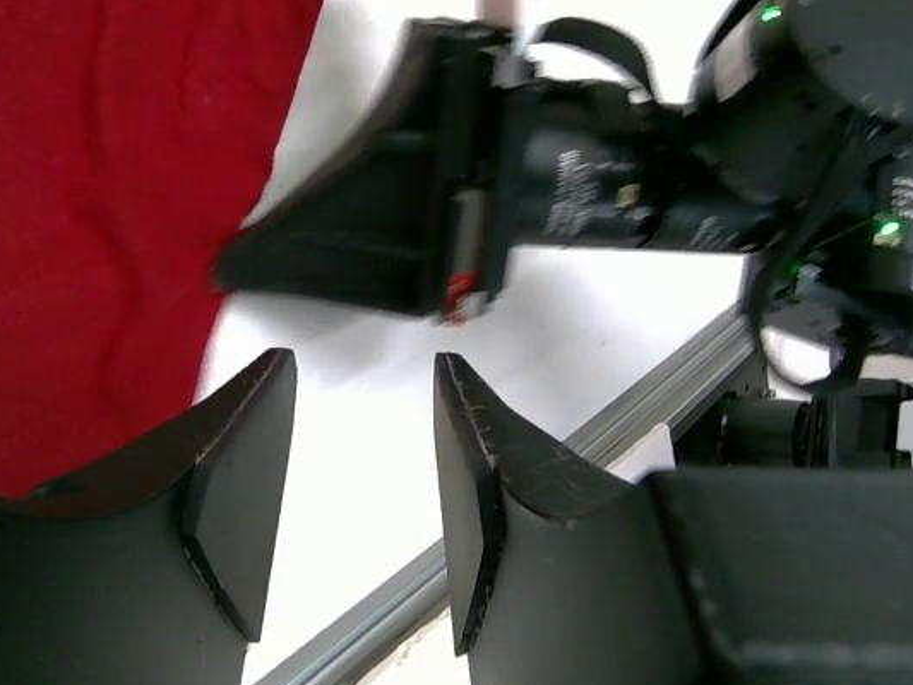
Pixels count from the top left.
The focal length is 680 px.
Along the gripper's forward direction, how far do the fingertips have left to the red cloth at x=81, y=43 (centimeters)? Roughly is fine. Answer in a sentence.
Along where the gripper points, the separation between its tips and the red cloth at x=81, y=43 is 12cm.
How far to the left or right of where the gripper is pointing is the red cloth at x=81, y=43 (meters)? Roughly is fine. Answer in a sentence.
Lining my fingers up with the red cloth at x=81, y=43 takes a sideways move of 0.10m to the left.
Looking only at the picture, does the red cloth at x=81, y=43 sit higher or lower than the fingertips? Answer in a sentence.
In the picture, the red cloth at x=81, y=43 appears higher than the fingertips.
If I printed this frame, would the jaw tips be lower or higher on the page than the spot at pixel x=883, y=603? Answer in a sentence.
In the frame, the jaw tips appear higher than the spot at pixel x=883, y=603.
